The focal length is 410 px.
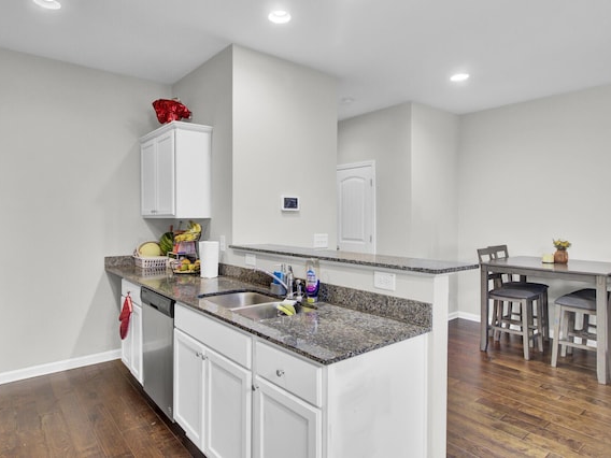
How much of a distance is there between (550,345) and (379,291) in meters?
3.11

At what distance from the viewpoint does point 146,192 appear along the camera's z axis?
373 centimetres

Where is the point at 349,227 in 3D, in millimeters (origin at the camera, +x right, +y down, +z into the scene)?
(587, -22, 5454)

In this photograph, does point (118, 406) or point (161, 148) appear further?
point (161, 148)

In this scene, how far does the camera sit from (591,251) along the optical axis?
13.7ft

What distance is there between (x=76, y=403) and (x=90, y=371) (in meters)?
0.63

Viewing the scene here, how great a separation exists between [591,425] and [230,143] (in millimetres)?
3138

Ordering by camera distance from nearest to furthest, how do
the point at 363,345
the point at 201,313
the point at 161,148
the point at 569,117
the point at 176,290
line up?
the point at 363,345, the point at 201,313, the point at 176,290, the point at 161,148, the point at 569,117

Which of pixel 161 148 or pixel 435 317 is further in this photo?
pixel 161 148

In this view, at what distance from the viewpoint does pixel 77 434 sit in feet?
8.19

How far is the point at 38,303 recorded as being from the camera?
11.2 feet

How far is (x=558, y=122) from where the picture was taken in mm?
4385

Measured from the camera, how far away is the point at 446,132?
5121 millimetres

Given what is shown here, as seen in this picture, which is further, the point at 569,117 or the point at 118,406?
the point at 569,117

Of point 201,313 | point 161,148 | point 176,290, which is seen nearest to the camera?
point 201,313

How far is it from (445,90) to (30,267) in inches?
168

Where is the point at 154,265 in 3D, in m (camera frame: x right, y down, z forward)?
(-1.31, 0.31, 3.53)

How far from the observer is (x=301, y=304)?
2293 mm

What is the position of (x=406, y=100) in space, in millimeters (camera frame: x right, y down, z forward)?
(1159, -1480, 4657)

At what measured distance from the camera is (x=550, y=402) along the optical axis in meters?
2.87

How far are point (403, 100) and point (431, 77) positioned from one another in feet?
2.48

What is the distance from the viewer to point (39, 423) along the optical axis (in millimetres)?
2638

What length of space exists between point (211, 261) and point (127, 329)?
2.62ft
